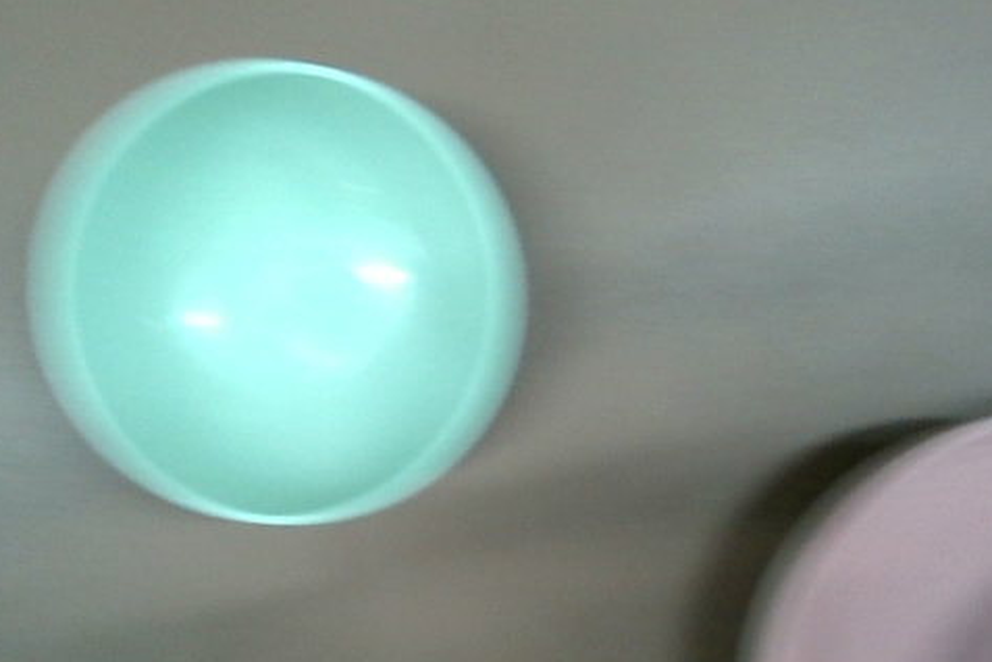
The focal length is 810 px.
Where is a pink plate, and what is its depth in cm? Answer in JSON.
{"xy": [974, 646], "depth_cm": 30.7}
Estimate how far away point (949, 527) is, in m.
0.300
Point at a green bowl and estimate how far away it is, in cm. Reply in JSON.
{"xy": [281, 292], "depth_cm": 27.4}
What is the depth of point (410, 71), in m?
0.281
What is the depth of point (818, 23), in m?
0.292
